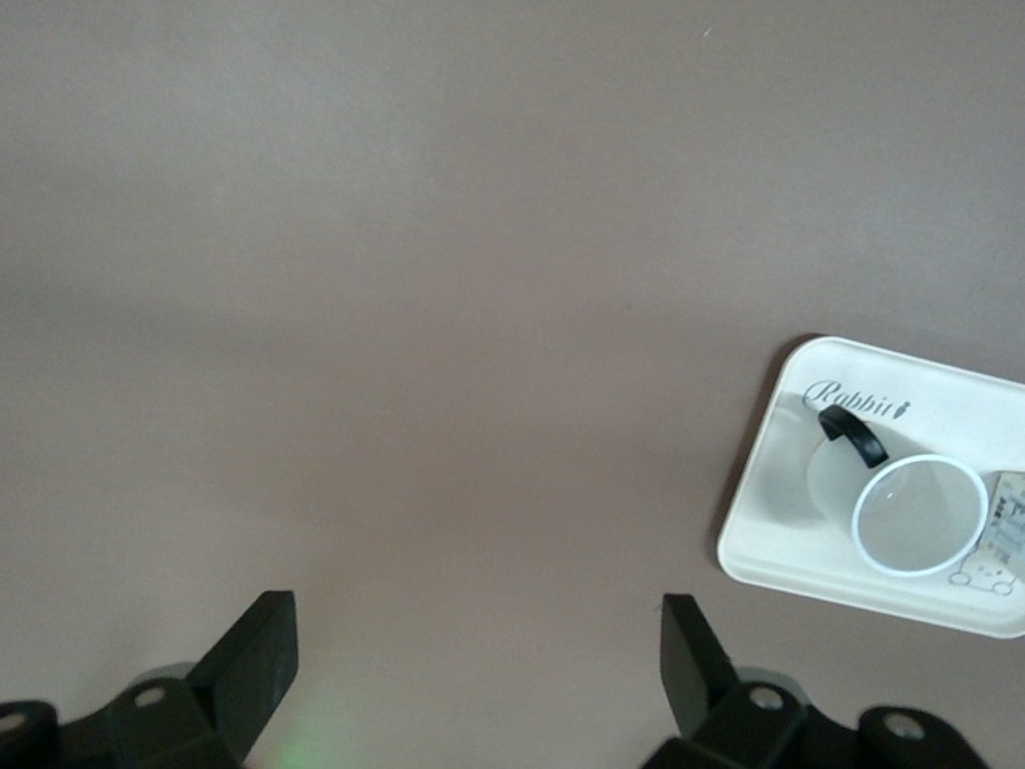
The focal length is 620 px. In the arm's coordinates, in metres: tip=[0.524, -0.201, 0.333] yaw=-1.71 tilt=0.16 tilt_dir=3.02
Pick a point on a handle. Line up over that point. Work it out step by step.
Handle: at (838, 423)
Spot straight below the gripper: (502, 366)
Gap right in the image ~ 0.243 m
Gap up in the image ~ -0.035 m
Image right, in the arm's axes = (cos(yaw), sin(yaw)) = (cos(-1.71), sin(-1.71)) = (-0.139, -0.990)
Image up, in the arm's axes = (-sin(yaw), cos(yaw)) = (0.990, -0.139)
Move = gap right * image right + gap up * image up = 0.243 * (-0.139, -0.990) + (-0.035) * (0.990, -0.139) = (-0.068, -0.236) m
Target = tip + move = (0.524, -0.201) + (-0.068, -0.236) = (0.456, -0.437) m
Length of the move = sqrt((-0.068)**2 + (-0.236)**2) = 0.246 m
Lined up already (within 0.02 m)? 0.246 >= 0.02, so no
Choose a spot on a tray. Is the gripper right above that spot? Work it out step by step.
Tray: at (777, 543)
Spot straight below the gripper: (502, 366)
Gap right in the image ~ 0.234 m
Gap up in the image ~ -0.161 m
Image right, in the arm's axes = (cos(yaw), sin(yaw)) = (cos(-1.71), sin(-1.71)) = (-0.139, -0.990)
Image up, in the arm's axes = (-sin(yaw), cos(yaw)) = (0.990, -0.139)
Move = gap right * image right + gap up * image up = 0.234 * (-0.139, -0.990) + (-0.161) * (0.990, -0.139) = (-0.192, -0.209) m
Target = tip + move = (0.524, -0.201) + (-0.192, -0.209) = (0.332, -0.410) m
Length of the move = sqrt((-0.192)**2 + (-0.209)**2) = 0.284 m
Lined up (within 0.02 m)? 0.284 >= 0.02, so no
